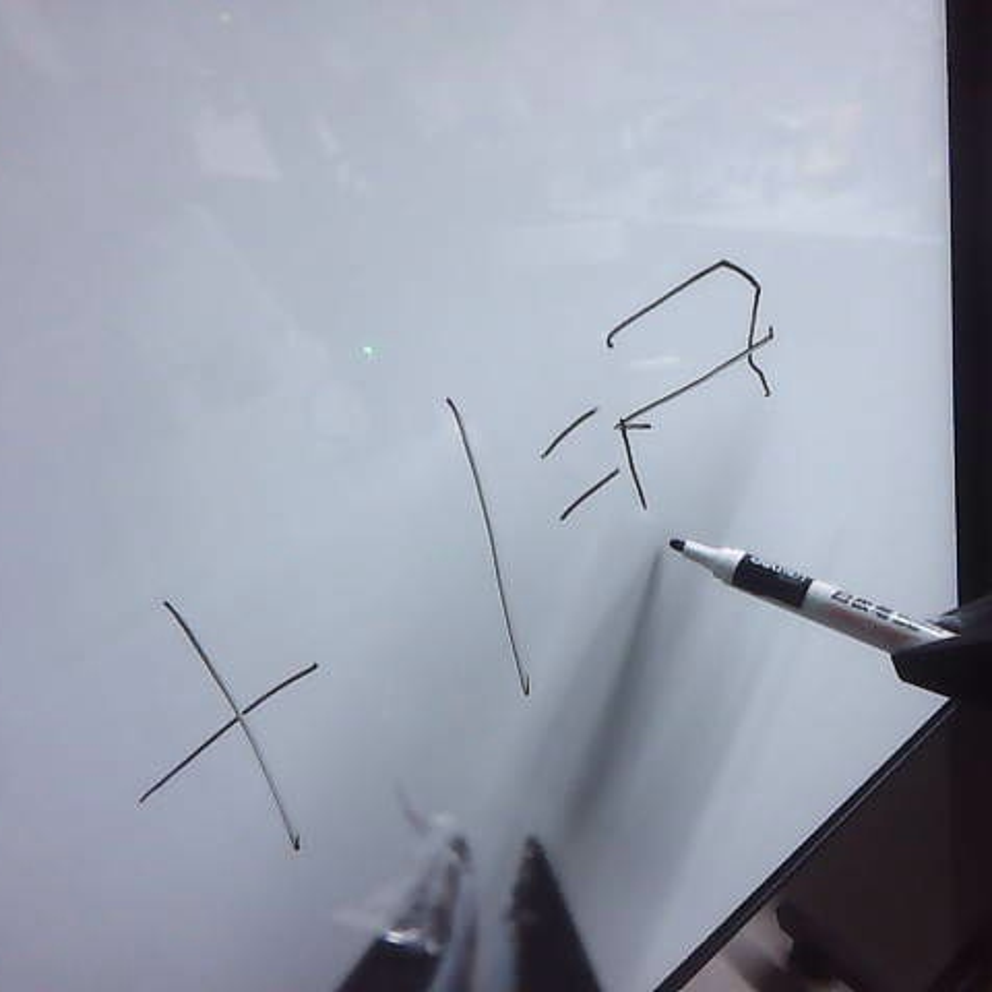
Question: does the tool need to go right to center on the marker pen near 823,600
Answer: Yes

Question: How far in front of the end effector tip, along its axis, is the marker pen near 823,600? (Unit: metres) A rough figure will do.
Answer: About 0.21 m

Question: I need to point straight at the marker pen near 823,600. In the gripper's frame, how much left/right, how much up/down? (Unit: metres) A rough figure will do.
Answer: Right: 0.09 m and down: 0.12 m

